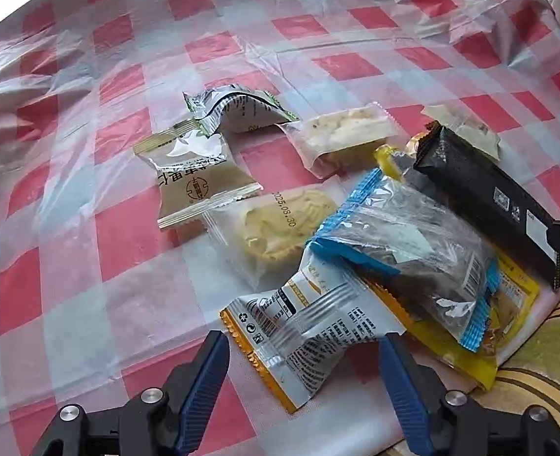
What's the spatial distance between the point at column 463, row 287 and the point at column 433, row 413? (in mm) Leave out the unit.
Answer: 62
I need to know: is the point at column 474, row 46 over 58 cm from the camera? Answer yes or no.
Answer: No.
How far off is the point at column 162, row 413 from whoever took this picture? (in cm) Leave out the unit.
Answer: 6.7
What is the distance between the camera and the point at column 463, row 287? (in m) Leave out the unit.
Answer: 0.106
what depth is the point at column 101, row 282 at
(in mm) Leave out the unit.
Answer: 161
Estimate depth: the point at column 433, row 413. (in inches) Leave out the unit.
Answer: 2.4
